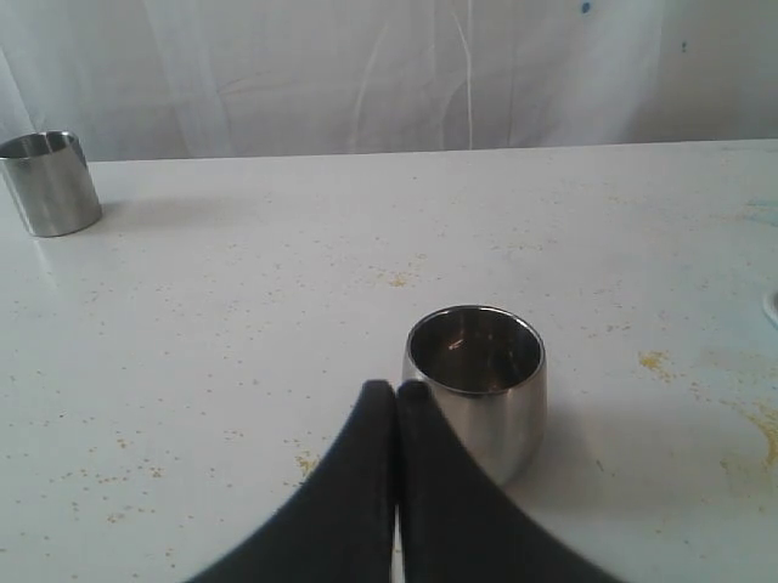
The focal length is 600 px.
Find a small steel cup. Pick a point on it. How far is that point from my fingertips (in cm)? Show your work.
Where the fingertips would meet: pixel (396, 424), depth ≈ 12.0 cm
Small steel cup: pixel (477, 378), depth ≈ 33.3 cm
Ahead = object depth - fingertip depth = 33.3 - 12.0 = 21.3 cm
Right of the fingertips ≈ 4.8 cm
Down from the fingertips ≈ 3.1 cm
Distance = sqrt(ahead^2 + right^2 + down^2) = sqrt(21.3^2 + 4.8^2 + 3.1^2) = 22.1 cm
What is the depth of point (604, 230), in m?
0.54
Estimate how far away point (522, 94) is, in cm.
75.2
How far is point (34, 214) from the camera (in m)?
0.55
